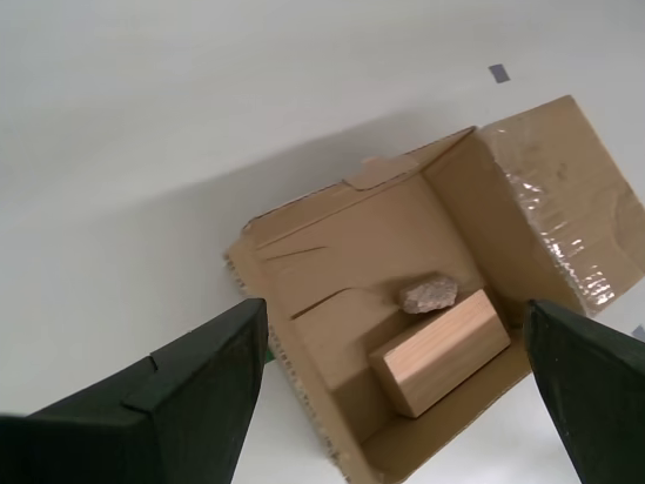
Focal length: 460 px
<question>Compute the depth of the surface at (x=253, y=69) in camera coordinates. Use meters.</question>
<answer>0.488</answer>
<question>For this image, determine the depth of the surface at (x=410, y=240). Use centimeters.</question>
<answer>48.1</answer>
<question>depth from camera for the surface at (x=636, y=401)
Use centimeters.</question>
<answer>6.7</answer>
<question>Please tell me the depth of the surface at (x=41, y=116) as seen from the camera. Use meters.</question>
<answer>0.412</answer>
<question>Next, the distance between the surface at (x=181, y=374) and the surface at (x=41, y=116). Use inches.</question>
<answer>16.9</answer>
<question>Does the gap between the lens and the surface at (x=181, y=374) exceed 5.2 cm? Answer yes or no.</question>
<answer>yes</answer>
